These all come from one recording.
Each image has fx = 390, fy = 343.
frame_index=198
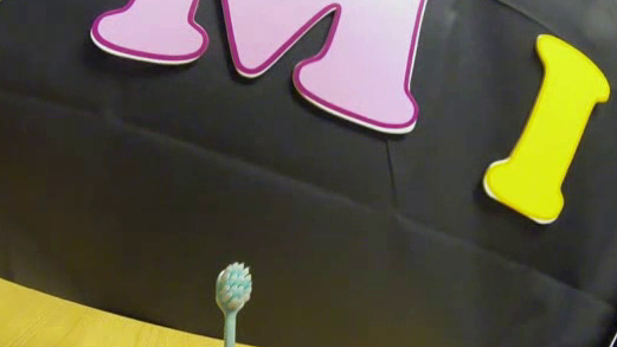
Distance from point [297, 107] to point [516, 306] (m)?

0.493

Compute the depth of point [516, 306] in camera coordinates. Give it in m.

0.524

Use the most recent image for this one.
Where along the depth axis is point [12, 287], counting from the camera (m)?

0.349

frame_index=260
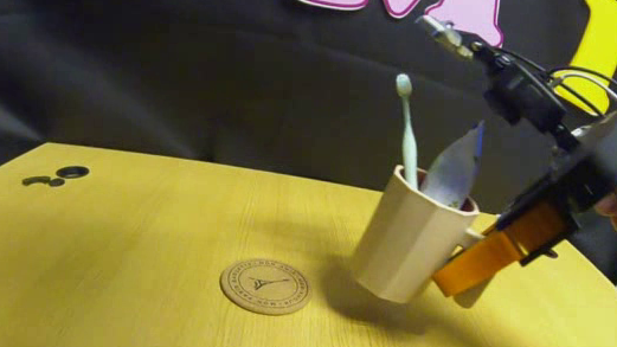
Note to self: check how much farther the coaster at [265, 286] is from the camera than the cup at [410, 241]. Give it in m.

0.068

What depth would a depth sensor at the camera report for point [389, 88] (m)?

0.601

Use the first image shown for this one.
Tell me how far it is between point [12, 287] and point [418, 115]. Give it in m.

0.557

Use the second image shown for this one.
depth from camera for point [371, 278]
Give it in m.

0.296

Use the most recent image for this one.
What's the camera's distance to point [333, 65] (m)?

0.577

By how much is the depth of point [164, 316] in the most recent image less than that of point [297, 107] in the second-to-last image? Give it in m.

0.124

